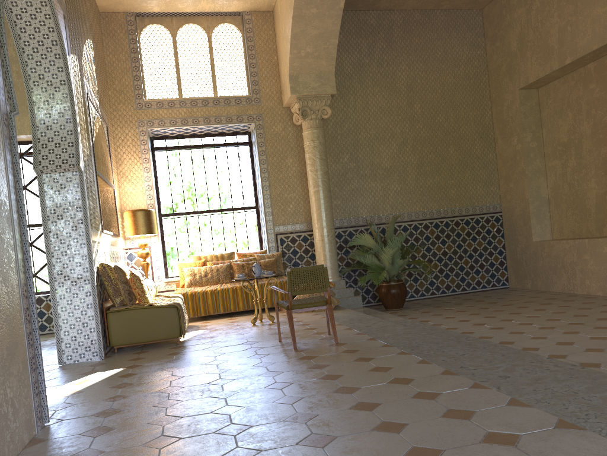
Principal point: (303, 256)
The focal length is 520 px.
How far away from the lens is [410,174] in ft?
49.7

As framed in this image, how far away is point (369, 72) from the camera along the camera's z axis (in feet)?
48.9

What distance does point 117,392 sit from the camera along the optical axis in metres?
6.28

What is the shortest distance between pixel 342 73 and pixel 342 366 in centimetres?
1055

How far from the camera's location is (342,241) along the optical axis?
14.7 meters

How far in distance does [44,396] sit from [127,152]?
30.9 feet

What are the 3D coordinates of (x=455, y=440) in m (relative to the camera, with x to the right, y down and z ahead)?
(1.09, 1.31, 3.78)

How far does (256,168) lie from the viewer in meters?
14.7

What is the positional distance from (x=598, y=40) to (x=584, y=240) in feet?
14.7

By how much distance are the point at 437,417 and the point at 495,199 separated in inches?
500

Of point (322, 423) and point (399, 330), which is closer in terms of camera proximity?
point (322, 423)

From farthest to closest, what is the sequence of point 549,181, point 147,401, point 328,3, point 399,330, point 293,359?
1. point 549,181
2. point 328,3
3. point 399,330
4. point 293,359
5. point 147,401

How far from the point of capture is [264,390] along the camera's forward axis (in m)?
5.68

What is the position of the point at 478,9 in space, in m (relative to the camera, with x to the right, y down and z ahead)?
(5.21, -7.35, 15.62)

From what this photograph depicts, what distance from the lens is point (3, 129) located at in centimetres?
494

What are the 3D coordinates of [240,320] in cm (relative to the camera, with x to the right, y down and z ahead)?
(-142, 143, 1191)

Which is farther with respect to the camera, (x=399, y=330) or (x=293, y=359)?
(x=399, y=330)

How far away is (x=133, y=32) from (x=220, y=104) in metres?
2.82

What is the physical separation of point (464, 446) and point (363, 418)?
100 cm

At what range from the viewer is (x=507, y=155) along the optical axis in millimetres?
15174

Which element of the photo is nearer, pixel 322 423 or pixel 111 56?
pixel 322 423

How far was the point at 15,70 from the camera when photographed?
1296 centimetres

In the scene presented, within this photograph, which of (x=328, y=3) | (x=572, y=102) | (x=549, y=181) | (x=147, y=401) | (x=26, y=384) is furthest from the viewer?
(x=549, y=181)
